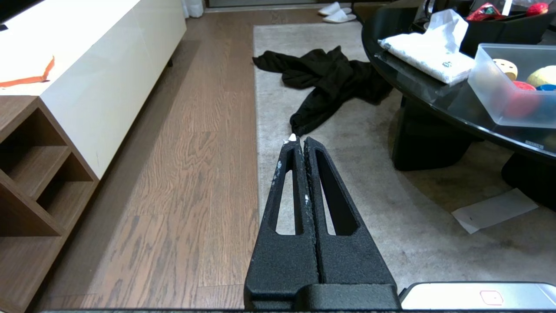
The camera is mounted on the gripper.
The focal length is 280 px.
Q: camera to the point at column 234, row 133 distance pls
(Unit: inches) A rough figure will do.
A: 44 inches.
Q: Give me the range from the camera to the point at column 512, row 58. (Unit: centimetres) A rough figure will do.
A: 56 centimetres.
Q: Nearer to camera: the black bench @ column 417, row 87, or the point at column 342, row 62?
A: The black bench @ column 417, row 87.
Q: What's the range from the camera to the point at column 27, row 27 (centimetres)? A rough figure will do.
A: 86 centimetres.
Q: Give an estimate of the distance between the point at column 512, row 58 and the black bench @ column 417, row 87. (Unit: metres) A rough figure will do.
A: 0.18 metres.
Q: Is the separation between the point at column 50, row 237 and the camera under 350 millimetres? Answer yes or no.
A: No.
